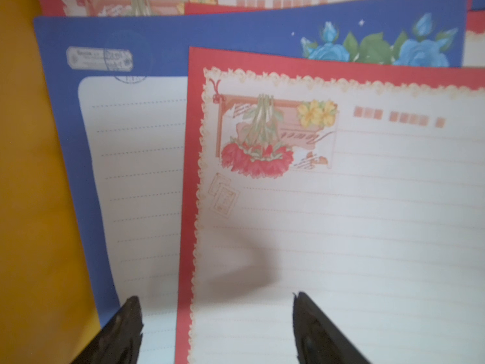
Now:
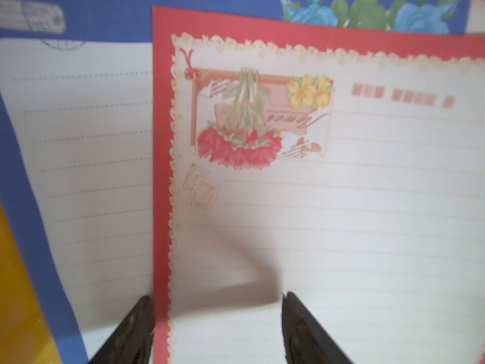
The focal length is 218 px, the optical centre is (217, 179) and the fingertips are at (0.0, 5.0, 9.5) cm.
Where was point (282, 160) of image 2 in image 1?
[293, 171]
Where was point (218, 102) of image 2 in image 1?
[239, 121]
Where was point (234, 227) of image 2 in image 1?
[250, 228]
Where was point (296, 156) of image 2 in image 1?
[306, 168]
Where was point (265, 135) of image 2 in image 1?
[279, 150]
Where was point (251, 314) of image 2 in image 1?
[264, 308]
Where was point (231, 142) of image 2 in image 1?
[250, 154]
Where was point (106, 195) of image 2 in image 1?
[152, 200]
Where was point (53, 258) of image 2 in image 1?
[108, 254]
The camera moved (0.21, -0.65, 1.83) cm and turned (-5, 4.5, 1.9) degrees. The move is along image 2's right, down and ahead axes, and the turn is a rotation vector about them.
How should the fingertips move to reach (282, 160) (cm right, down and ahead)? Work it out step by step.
Match in image 1: (293, 171)
Lens distortion: small
With the camera's turn undone = (293, 171) rotated by (5, -4.5, -1.9) degrees = (274, 150)
Parallax in y = 150 - 160 = -10 px
Pixels from centre = 150 - 179 = -29 px
Depth = (focal length * move down - pixels from centre * move ahead) / parallax = (218 * (-0.65) - (-29) * 1.83) / (-10) = (-141.7 - (-53.07)) / (-10) = -88.63 / (-10) = 8.9 cm
Right of the camera = (x - centre x) * depth / focal length = (282 - 217) * 8.9 / 218 = 2.7 cm
Down from the camera = (y - centre y) * depth / focal length = (160 - 179) * 8.9 / 218 = -0.8 cm
From the fingertips = (right, down, depth) - fingertips = (2.7, -0.8, 8.9) - (0.0, 5.0, 9.5) = (2.7, -5.8, -0.6) cm
Would closing now pinch that exact spot? no
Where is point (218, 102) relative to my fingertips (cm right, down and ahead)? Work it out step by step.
Match in image 1: (239, 121)
Lens distortion: small
With the camera's turn undone = (239, 121) rotated by (5, -4.5, -1.9) degrees = (220, 100)
Parallax in x = 220 - 218 = 2 px, too small to triangulate
Depth by eye: about 7.7 cm
Right of the camera = (x - centre x) * depth / focal length = (218 - 217) * 7.7 / 218 = 0.0 cm
Down from the camera = (y - centre y) * depth / focal length = (102 - 179) * 7.7 / 218 = -2.7 cm
From the fingertips = (right, down, depth) - fingertips = (0.0, -2.7, 7.7) - (0.0, 5.0, 9.5) = (0.0, -7.7, -1.8) cm
Would closing now pinch that exact spot? no
